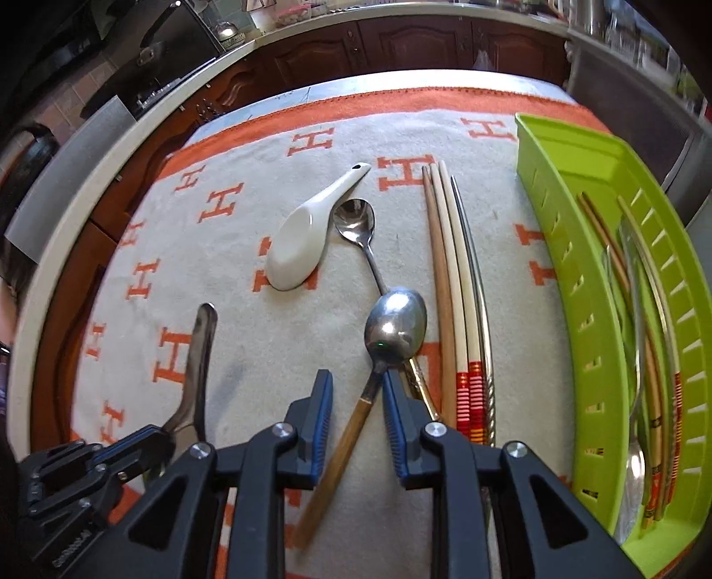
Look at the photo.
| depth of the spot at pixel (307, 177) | 0.209 m. |
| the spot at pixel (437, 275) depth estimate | 0.145 m. |
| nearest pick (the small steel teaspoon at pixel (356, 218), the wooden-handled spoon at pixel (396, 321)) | The wooden-handled spoon. |
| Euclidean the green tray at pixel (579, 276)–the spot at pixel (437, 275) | 0.079 m. |
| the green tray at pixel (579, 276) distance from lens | 0.101 m. |
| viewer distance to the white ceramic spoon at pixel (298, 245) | 0.159 m. |
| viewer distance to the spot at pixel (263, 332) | 0.156 m. |
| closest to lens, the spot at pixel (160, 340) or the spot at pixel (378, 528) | The spot at pixel (378, 528). |
